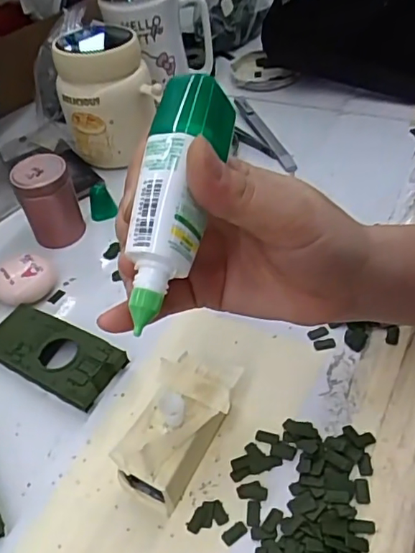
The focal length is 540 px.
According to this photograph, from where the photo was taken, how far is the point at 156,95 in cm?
48.5

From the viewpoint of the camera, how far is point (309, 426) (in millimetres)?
325

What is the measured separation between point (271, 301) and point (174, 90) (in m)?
0.105

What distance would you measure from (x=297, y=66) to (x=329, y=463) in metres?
0.454

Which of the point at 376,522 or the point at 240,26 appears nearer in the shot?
the point at 376,522

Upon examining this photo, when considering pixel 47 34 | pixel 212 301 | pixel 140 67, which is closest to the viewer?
pixel 212 301

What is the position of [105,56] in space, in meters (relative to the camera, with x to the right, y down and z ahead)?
(-0.085, -0.183, 0.462)

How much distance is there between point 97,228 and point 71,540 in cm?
27.1

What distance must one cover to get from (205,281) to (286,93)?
1.333 feet

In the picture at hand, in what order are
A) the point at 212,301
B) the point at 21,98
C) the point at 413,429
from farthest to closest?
the point at 21,98, the point at 413,429, the point at 212,301

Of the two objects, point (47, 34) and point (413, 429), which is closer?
point (413, 429)

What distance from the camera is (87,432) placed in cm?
33.7

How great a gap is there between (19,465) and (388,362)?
9.63 inches

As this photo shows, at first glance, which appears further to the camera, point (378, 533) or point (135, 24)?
point (135, 24)

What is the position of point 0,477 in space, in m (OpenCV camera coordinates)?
(-0.127, 0.124, 0.319)

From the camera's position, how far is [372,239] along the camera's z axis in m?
0.257

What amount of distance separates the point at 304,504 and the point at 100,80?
0.377 metres

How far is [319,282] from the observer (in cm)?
23.8

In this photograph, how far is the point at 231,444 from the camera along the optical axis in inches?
12.63

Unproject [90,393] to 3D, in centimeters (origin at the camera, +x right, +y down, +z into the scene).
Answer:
(-7.5, 7.5, 33.9)

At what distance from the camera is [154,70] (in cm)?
54.5

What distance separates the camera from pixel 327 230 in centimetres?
22.8

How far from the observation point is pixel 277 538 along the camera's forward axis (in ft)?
0.919
